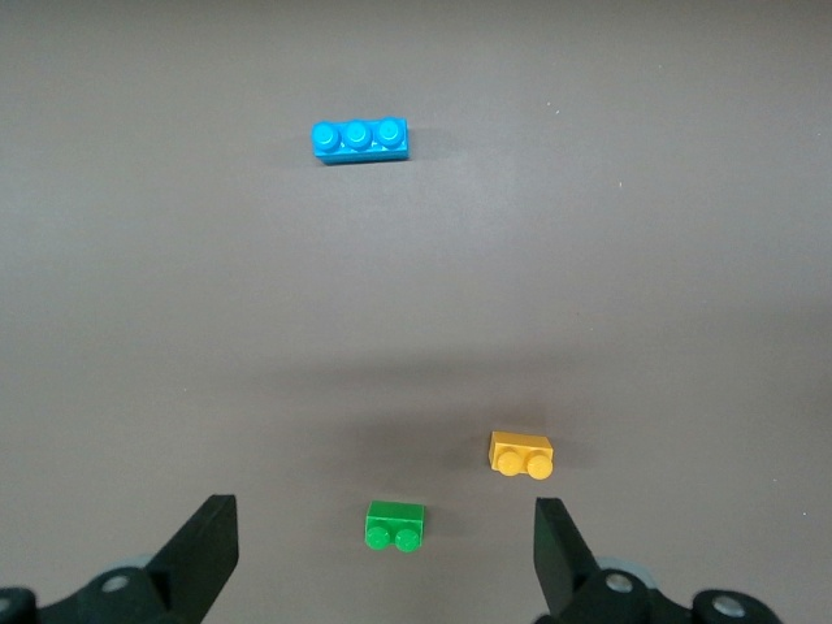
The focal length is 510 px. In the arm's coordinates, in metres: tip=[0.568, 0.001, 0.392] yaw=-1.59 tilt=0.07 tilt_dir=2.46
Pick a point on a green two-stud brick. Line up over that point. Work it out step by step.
Green two-stud brick: pixel (394, 523)
Where the gripper would land: (426, 322)
Gap right in the picture ≈ -0.038 m
Gap up in the picture ≈ -0.216 m
Picture right, in the arm's axes = (cos(yaw), sin(yaw)) = (cos(-1.59), sin(-1.59)) = (-0.019, -1.000)
Picture up, in the arm's axes = (-sin(yaw), cos(yaw)) = (1.000, -0.019)
Move = gap right · picture right + gap up · picture up = -0.038 · (-0.019, -1.000) + (-0.216) · (1.000, -0.019) = (-0.215, 0.042) m
Goal = tip + move = (0.568, 0.001) + (-0.215, 0.042) = (0.353, 0.043) m
Length of the move = √((-0.215)² + 0.042²) = 0.219 m
Already lined up (within 0.02 m)? 0.219 ≥ 0.02, so no
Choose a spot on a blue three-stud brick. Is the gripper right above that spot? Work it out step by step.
Blue three-stud brick: pixel (359, 139)
Where the gripper would land: (426, 322)
Gap right in the picture ≈ -0.059 m
Gap up in the picture ≈ 0.186 m
Picture right, in the arm's axes = (cos(yaw), sin(yaw)) = (cos(-1.59), sin(-1.59)) = (-0.019, -1.000)
Picture up, in the arm's axes = (-sin(yaw), cos(yaw)) = (1.000, -0.019)
Move = gap right · picture right + gap up · picture up = -0.059 · (-0.019, -1.000) + 0.186 · (1.000, -0.019) = (0.187, 0.055) m
Goal = tip + move = (0.568, 0.001) + (0.187, 0.055) = (0.755, 0.056) m
Length of the move = √(0.187² + 0.055²) = 0.195 m
Lined up (within 0.02 m)? 0.195 ≥ 0.02, so no
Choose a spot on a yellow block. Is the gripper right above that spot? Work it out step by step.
Yellow block: pixel (515, 454)
Where the gripper would land: (426, 322)
Gap right in the picture ≈ 0.092 m
Gap up in the picture ≈ -0.133 m
Picture right, in the arm's axes = (cos(yaw), sin(yaw)) = (cos(-1.59), sin(-1.59)) = (-0.019, -1.000)
Picture up, in the arm's axes = (-sin(yaw), cos(yaw)) = (1.000, -0.019)
Move = gap right · picture right + gap up · picture up = 0.092 · (-0.019, -1.000) + (-0.133) · (1.000, -0.019) = (-0.135, -0.089) m
Goal = tip + move = (0.568, 0.001) + (-0.135, -0.089) = (0.433, -0.088) m
Length of the move = √((-0.135)² + (-0.089)²) = 0.162 m
Lined up (within 0.02 m)? 0.162 ≥ 0.02, so no
